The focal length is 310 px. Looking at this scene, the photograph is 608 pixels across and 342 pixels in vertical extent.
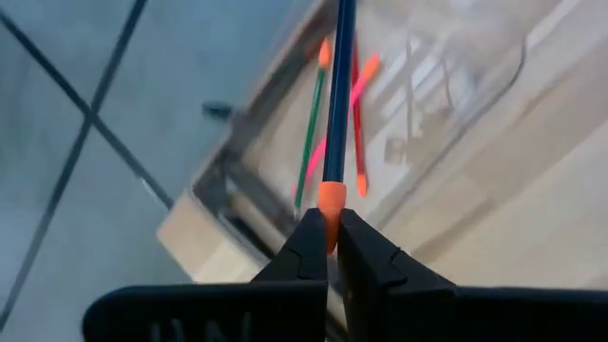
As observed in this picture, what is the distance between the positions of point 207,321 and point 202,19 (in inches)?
64.02

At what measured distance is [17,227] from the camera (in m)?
2.216

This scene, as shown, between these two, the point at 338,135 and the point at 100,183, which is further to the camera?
the point at 100,183

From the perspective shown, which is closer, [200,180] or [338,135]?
[338,135]

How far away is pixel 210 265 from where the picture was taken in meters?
0.425

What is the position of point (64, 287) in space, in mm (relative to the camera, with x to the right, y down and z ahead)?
(-1662, 775, 2084)

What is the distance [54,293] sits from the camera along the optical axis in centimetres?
213.2

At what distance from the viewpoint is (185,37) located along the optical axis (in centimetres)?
145.9

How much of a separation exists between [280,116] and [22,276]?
295.0 cm

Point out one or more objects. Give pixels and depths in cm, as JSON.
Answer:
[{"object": "thin blue pencil", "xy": [334, 104], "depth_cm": 12.1}]

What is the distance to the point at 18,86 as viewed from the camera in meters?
2.007

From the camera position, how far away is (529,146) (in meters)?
0.273

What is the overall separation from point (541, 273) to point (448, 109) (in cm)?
17.5

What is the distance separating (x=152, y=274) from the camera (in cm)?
173.1

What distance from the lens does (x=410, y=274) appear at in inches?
2.47

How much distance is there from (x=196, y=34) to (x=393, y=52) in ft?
4.553

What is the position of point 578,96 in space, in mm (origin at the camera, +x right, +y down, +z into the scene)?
(228, -65, 256)

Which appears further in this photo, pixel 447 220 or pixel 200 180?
pixel 200 180
